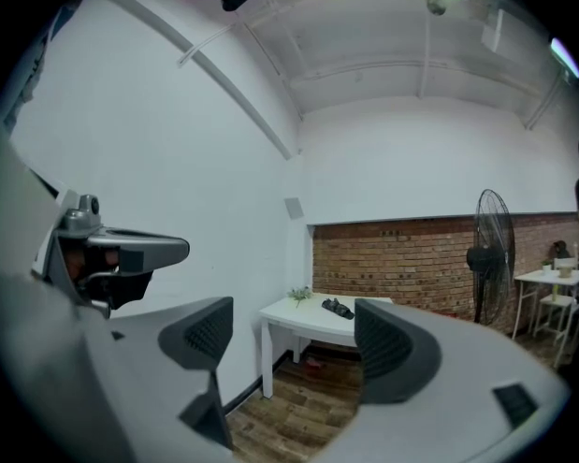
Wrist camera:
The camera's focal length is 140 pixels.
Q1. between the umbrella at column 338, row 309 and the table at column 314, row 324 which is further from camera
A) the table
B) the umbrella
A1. B)

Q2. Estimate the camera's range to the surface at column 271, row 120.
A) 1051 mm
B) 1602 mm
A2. A)

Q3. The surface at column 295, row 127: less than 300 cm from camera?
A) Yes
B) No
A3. A)

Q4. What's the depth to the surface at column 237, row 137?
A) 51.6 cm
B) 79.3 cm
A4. B)

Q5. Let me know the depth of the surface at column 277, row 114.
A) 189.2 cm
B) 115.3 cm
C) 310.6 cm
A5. B)

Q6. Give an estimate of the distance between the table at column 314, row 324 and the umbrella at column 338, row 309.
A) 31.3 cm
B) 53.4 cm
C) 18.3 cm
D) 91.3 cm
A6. C)

